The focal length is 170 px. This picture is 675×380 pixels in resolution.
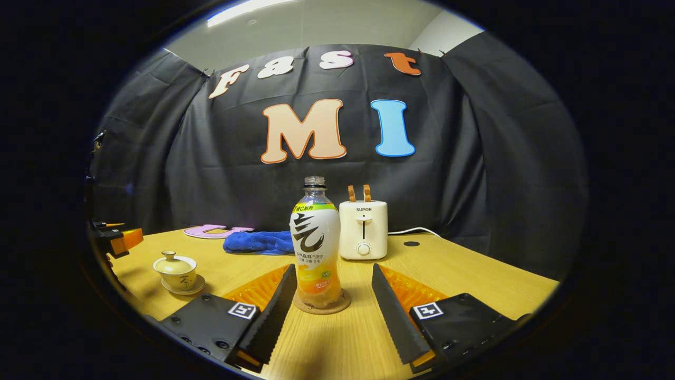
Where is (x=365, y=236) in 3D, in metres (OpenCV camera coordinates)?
(0.078, 0.137, 0.467)

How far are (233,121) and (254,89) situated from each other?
1.025 ft

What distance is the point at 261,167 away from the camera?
877 mm

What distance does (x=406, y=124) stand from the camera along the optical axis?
2.857ft

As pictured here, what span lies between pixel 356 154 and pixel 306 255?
755 millimetres

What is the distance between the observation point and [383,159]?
0.875m

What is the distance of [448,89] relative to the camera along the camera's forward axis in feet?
2.704

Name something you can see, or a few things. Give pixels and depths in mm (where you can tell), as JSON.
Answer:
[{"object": "water bottle", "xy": [315, 245]}, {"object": "coaster", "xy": [321, 304], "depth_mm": 211}, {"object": "toaster", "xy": [363, 229], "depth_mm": 469}, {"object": "teacup", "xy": [176, 270]}]

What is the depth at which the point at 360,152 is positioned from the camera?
0.872 metres

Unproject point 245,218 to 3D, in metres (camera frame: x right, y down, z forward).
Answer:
(-0.541, 0.163, 0.875)

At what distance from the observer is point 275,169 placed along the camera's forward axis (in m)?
0.877

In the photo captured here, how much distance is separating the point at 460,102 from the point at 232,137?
161.4cm

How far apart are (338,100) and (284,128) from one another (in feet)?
1.220

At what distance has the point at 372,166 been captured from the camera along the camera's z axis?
87.6cm

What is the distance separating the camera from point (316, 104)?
2.823ft
